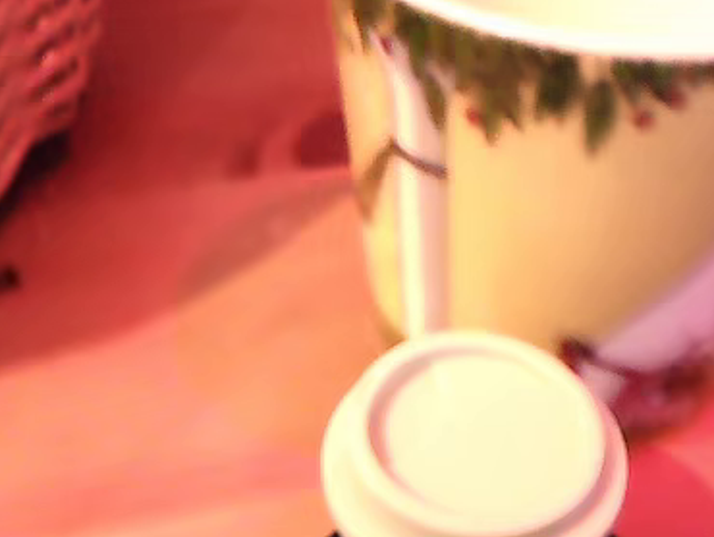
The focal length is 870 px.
Prompt: What's the range from the camera to the coffee cup located at x=618, y=163?
(a) 15.7cm
(b) 24.8cm
(c) 10.0cm
Response: (c)

Prompt: What's the range from the camera to the whitish-grey coffee capsule located at x=471, y=449?
(a) 10.1cm
(b) 18.7cm
(c) 34.6cm
Response: (a)

Prompt: What's the range from the camera to point x=24, y=530?
(a) 14.2cm
(b) 27.6cm
Response: (a)

Prompt: What's the range from the camera to point x=242, y=476?
(a) 14.7cm
(b) 27.2cm
(c) 92.8cm
(d) 50.3cm
Response: (a)

Prompt: What's the range from the camera to point x=357, y=58?
(a) 35.3cm
(b) 20.4cm
(c) 11.8cm
Response: (c)

Prompt: What's the range from the camera to point x=348, y=499?
(a) 10.0cm
(b) 5.8cm
Response: (a)

Prompt: I want the one farther from the camera, point x=521, y=366 or point x=201, y=507.
(a) point x=521, y=366
(b) point x=201, y=507
Response: (b)

Prompt: Find the distance between point x=242, y=476 and the coffee cup located at x=618, y=163.
(a) 5.5cm
(b) 12.7cm
(c) 8.3cm
Response: (c)

